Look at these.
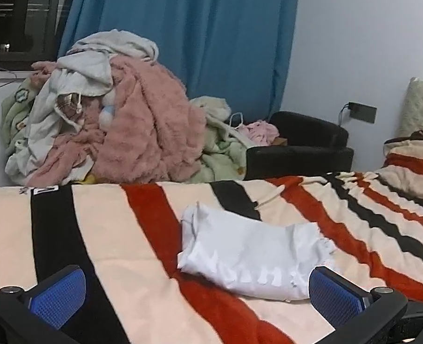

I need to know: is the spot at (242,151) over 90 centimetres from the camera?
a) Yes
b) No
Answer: a) Yes
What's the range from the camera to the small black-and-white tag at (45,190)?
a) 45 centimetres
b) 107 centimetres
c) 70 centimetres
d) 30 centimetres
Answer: c) 70 centimetres
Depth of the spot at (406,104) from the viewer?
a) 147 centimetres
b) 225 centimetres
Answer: a) 147 centimetres
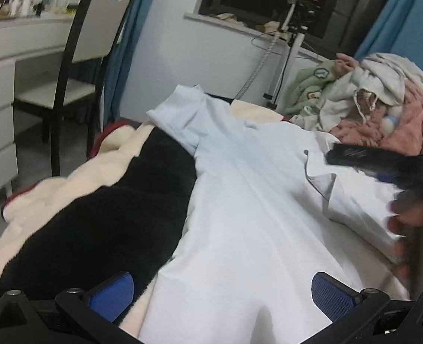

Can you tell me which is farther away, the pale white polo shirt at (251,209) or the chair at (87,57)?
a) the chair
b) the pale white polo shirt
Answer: a) the chair
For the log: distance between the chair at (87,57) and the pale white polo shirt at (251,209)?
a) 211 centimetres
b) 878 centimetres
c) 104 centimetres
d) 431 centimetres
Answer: c) 104 centimetres
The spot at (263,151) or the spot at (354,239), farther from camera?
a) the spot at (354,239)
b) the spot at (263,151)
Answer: b) the spot at (263,151)
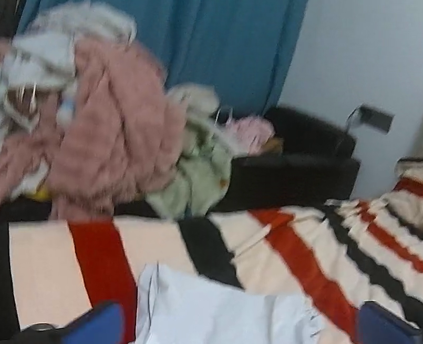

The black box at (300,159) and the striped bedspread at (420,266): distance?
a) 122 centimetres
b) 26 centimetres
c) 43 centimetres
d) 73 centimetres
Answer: d) 73 centimetres
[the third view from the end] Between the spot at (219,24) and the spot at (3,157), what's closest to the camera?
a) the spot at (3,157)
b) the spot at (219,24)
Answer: a) the spot at (3,157)
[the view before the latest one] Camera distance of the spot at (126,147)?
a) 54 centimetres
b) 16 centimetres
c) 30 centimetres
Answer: c) 30 centimetres
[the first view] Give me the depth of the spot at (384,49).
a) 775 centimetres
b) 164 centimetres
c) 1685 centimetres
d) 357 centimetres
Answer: b) 164 centimetres
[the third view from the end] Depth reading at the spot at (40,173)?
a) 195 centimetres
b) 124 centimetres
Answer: b) 124 centimetres
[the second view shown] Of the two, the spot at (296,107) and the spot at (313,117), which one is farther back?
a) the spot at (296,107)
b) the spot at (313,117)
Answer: a) the spot at (296,107)
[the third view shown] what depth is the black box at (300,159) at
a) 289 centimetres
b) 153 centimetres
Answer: b) 153 centimetres
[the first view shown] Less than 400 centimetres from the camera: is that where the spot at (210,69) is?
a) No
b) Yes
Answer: b) Yes
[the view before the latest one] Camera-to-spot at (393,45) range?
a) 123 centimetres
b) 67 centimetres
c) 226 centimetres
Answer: a) 123 centimetres
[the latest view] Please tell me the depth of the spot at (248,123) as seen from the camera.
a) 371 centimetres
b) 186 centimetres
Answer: b) 186 centimetres
